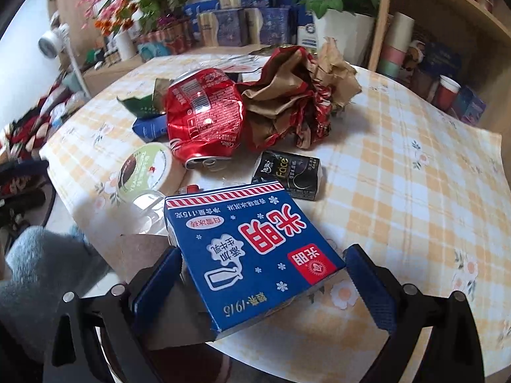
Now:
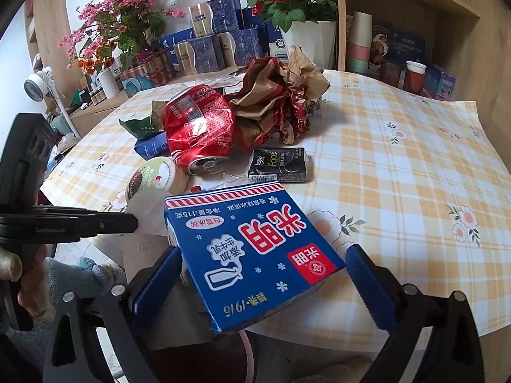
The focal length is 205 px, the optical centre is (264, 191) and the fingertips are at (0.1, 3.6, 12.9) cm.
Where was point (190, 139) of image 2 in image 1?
[192, 129]
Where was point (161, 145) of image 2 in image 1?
[160, 129]
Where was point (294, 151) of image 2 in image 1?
[308, 162]
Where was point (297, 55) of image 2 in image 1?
[330, 50]
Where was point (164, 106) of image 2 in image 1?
[168, 86]
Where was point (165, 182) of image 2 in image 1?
[159, 176]
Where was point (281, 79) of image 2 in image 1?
[307, 75]
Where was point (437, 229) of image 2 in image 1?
[438, 277]
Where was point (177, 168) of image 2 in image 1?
[174, 160]
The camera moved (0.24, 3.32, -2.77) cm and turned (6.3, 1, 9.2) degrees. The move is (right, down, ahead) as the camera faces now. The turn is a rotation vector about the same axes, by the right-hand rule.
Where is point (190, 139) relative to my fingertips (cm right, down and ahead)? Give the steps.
Match in image 1: (192, 129)
Lens distortion: small
Without the rotation = (192, 129) rotated by (-6.3, -1, -9.2) degrees = (183, 165)
Parallax in y = 165 - 139 = 26 px
Pixels from centre = 165 - 191 = -26 px
Depth = (focal length * move down - pixels from centre * move ahead) / parallax = (205 * 3.32 - (-26) * (-2.77)) / 26 = (680.6 - 72.02) / 26 = 608.58 / 26 = 23.4 cm
Right of the camera ~ -9.0 cm
Down from the camera ~ -6.3 cm
Offset = (right, down, depth) - fingertips = (-9.0, -6.3, 23.4) - (0.1, 3.6, 12.9) = (-9.1, -9.9, 10.5) cm
Would the fingertips close on that exact spot? no
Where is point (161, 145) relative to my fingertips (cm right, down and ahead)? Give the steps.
Match in image 1: (160, 129)
Lens distortion: significant, but it mostly cancels in the depth
Without the rotation = (160, 129) rotated by (-6.3, -1, -9.2) degrees = (151, 170)
Parallax in y = 170 - 145 = 25 px
Pixels from centre = 170 - 191 = -21 px
Depth = (focal length * move down - pixels from centre * move ahead) / parallax = (205 * 3.32 - (-21) * (-2.77)) / 25 = (680.6 - 58.17) / 25 = 622.43 / 25 = 24.9 cm
Right of the camera ~ -14.0 cm
Down from the camera ~ -6.2 cm
Offset = (right, down, depth) - fingertips = (-14.0, -6.2, 24.9) - (0.1, 3.6, 12.9) = (-14.1, -9.8, 12.0) cm
Would the fingertips close on that exact spot? no
